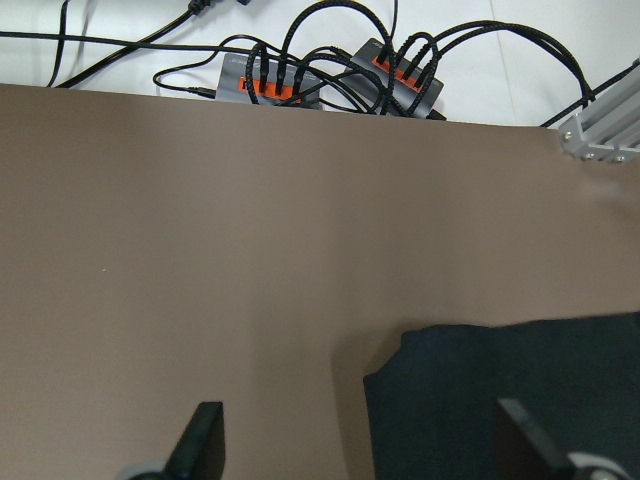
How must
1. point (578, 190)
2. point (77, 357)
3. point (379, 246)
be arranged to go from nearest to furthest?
point (77, 357) < point (379, 246) < point (578, 190)

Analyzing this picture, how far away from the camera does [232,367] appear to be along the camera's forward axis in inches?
11.37

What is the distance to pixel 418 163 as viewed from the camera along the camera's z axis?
0.371 meters

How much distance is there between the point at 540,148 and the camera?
0.399m

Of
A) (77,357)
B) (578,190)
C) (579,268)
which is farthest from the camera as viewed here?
(578,190)

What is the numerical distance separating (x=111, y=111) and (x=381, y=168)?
0.665 ft

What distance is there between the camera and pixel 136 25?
43.8cm

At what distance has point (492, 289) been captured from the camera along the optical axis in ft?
1.140

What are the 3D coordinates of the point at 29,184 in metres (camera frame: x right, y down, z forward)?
(-0.191, -0.038, 0.304)

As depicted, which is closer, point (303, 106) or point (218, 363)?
point (218, 363)

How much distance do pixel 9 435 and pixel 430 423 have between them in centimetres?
24.3

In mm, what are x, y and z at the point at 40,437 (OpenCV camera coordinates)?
(-153, 107, 253)

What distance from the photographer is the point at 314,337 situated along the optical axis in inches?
12.07

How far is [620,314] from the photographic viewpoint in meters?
0.361

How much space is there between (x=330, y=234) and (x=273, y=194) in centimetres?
5.1

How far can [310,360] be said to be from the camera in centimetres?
30.1

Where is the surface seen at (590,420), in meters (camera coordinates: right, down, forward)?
(0.187, 0.123, 0.321)

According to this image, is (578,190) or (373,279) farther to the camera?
(578,190)

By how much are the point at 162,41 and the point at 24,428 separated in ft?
1.132

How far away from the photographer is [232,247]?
1.042 feet

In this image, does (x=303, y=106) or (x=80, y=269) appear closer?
(x=80, y=269)

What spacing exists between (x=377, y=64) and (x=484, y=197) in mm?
174

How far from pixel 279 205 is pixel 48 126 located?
0.550 ft
